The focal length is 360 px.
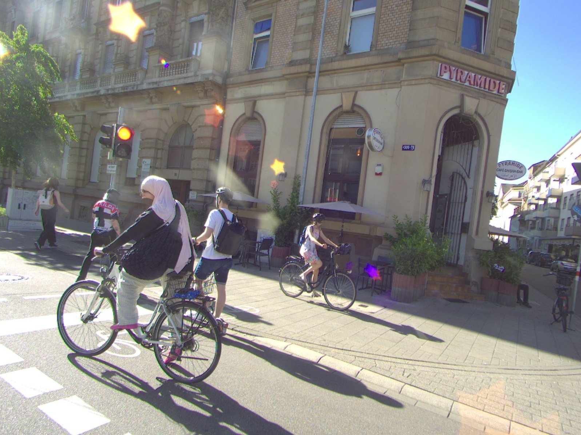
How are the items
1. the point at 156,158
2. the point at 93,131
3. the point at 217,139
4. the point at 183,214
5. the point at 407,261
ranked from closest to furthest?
the point at 183,214 → the point at 407,261 → the point at 217,139 → the point at 156,158 → the point at 93,131

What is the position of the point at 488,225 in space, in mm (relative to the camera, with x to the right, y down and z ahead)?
(5832, 228, 10209)

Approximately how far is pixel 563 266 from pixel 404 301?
28.4m

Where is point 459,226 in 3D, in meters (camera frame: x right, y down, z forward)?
(5.15, 0.25, 10.66)

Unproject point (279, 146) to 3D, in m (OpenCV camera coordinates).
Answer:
(-0.36, -2.37, 12.55)

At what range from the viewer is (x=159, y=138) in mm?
16408

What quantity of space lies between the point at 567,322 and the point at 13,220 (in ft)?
55.6

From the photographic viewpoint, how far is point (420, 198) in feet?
31.6

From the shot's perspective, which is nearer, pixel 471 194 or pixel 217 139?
pixel 471 194

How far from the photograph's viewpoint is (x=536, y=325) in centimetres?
761

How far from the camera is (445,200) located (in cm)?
1150

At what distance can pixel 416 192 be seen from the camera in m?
9.59

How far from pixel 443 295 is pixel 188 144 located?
1182cm

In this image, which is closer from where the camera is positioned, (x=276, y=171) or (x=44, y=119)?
(x=276, y=171)

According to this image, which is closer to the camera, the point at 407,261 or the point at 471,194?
the point at 407,261

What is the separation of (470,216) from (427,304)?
3.49 meters

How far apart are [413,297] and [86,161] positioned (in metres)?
18.9

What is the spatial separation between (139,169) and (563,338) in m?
16.8

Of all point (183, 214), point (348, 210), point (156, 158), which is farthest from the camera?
point (156, 158)

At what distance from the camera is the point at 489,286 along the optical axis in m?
9.65

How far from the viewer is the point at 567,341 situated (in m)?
6.53

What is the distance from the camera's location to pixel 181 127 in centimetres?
1619

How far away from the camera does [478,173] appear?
10.2 metres
